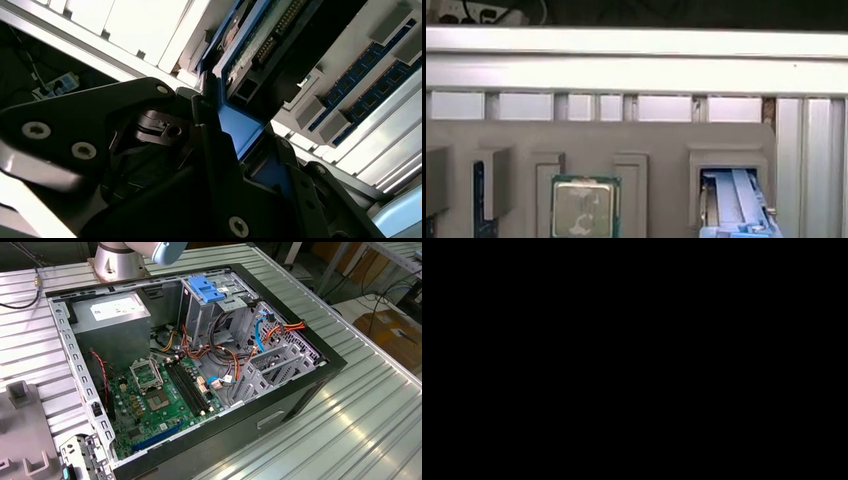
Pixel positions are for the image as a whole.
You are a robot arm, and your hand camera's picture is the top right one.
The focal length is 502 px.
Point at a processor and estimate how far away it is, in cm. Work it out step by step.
Location: (585, 210)
Endpoints: (551, 209), (617, 212)
Size in the image = sqrt((617 - 551)^2 + (212 - 209)^2) = 66 px
Real size ≈ 3.5 cm
Depth = focal length * real size / size in the image = 502 * 3.5 / 66 = 26.6 cm
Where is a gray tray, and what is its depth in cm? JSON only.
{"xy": [598, 138], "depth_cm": 27.6}
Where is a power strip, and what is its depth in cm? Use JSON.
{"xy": [473, 12], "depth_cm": 109.9}
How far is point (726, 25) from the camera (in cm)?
111.7
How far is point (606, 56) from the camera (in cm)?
28.6
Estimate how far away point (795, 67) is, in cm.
28.8
